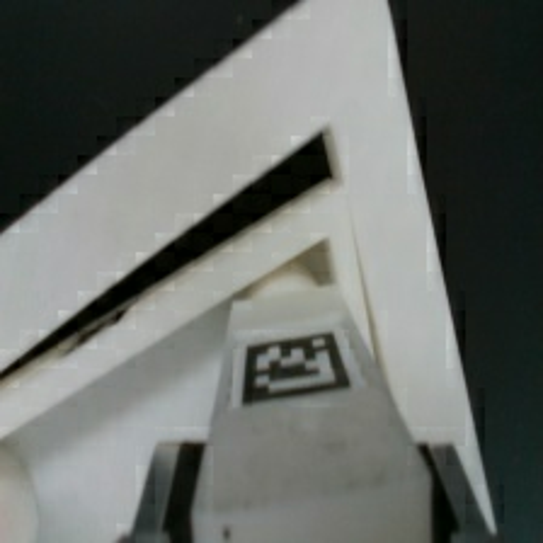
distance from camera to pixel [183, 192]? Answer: About 108 mm
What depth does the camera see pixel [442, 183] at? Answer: About 135 mm
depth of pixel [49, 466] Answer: About 145 mm
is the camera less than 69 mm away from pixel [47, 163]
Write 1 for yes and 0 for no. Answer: 0
